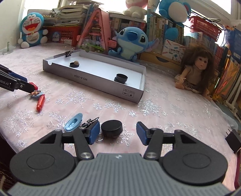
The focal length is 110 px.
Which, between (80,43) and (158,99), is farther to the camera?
(80,43)

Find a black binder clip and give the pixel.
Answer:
(88,122)

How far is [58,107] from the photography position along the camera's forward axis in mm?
185

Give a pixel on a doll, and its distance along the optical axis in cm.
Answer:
[196,72], 42.5 cm

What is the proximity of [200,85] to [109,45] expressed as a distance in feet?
1.585

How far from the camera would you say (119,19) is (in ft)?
1.744

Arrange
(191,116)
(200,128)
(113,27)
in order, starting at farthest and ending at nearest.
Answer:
(113,27)
(191,116)
(200,128)

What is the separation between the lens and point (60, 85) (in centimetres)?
24.6

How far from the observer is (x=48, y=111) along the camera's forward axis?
0.171 m

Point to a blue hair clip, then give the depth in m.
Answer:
(74, 123), 0.162 m

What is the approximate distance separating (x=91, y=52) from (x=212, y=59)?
55.6cm

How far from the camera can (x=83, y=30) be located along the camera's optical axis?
1.515 ft

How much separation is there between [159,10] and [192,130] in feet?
2.016

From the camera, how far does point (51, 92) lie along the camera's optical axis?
0.710 ft

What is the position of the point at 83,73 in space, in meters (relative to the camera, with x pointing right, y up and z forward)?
(-0.083, 0.054, 0.254)

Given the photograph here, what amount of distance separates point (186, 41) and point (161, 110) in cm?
49.9

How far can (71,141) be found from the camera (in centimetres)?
8.2

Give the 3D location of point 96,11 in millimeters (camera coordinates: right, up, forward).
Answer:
(-106, 392, 406)

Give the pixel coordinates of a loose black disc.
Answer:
[111,128]

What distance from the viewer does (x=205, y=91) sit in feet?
1.371

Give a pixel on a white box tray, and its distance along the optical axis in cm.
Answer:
(98,81), 25.6 cm

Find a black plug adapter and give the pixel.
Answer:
(233,140)

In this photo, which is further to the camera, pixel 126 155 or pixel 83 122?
pixel 83 122
